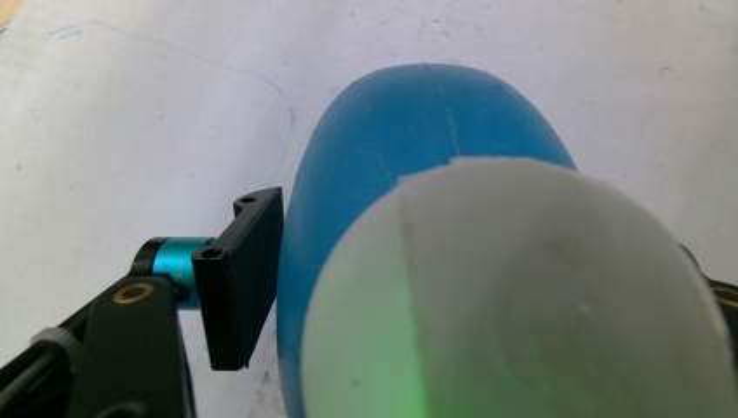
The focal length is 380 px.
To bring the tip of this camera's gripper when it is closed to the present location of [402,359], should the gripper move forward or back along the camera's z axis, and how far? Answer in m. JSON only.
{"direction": "back", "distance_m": 0.058}

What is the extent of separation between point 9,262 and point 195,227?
0.365ft

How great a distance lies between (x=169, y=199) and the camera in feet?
0.735

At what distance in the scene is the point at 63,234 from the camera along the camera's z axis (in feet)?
0.729

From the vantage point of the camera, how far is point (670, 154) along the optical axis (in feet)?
0.728

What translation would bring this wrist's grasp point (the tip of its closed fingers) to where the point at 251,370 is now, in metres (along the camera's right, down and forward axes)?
(-0.075, 0.087, 0.097)

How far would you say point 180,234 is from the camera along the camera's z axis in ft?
0.724

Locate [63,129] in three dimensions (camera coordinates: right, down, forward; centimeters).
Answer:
(-19.0, -4.9, 23.2)

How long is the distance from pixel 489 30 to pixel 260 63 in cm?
14.6

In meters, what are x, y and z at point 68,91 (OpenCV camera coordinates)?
(-0.190, -0.074, 0.236)

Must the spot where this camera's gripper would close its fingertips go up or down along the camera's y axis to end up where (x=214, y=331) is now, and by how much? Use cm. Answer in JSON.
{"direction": "down", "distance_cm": 2.6}

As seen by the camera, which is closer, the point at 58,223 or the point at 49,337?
the point at 49,337

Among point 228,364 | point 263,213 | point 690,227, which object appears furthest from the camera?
point 690,227

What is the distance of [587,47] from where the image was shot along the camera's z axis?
0.765 ft

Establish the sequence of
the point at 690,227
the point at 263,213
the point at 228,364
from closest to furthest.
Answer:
the point at 228,364 → the point at 263,213 → the point at 690,227

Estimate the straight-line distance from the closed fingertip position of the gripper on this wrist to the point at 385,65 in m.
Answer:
0.152

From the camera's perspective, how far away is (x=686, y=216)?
21.6 cm

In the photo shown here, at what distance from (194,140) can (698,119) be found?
0.305m

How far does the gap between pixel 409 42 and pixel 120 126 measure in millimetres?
187

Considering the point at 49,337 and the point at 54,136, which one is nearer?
the point at 49,337

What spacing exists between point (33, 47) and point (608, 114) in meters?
0.363

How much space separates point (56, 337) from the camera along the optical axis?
67 millimetres

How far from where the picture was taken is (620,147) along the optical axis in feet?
0.732

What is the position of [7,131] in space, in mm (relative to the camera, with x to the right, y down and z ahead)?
(-224, -48, 233)

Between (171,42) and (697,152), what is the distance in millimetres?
329

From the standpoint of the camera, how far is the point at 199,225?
22.1cm

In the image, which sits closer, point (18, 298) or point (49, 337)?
point (49, 337)
